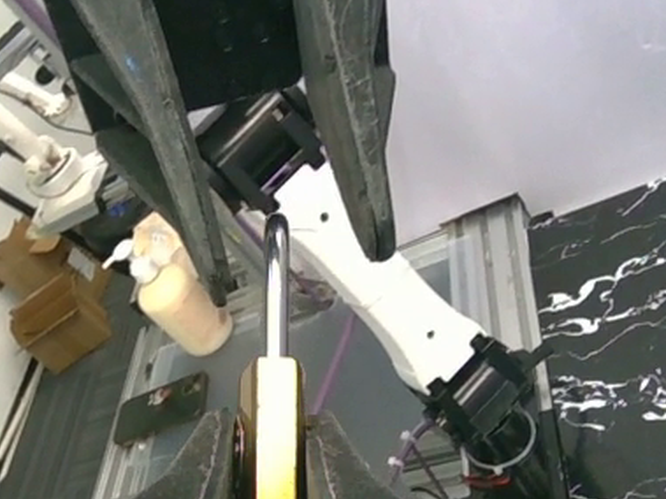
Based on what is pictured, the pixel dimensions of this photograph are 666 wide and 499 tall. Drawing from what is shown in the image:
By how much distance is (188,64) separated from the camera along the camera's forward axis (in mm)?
205

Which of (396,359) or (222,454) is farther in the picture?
(396,359)

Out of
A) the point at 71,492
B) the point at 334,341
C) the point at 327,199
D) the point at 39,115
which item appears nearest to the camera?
the point at 327,199

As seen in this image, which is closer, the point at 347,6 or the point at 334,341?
the point at 347,6

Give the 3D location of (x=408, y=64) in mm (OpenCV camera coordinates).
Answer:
(74, -184, 792)

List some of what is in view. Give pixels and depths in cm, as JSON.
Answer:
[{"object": "silver shackle", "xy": [276, 290], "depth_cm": 16.0}]

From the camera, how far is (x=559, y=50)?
77.1 cm

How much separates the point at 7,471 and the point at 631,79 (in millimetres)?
2364

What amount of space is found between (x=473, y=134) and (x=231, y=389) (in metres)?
0.42

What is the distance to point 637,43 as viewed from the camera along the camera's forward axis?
0.76 m

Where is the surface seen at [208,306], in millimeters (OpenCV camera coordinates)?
(-166, 76, 996)

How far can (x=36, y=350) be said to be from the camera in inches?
103.74

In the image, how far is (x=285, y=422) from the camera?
0.13 m

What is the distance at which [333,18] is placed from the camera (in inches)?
6.34

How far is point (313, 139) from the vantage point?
52.8 cm

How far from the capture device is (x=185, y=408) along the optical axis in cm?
94.4

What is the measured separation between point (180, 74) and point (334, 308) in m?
0.75

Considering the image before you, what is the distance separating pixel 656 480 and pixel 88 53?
0.56 m
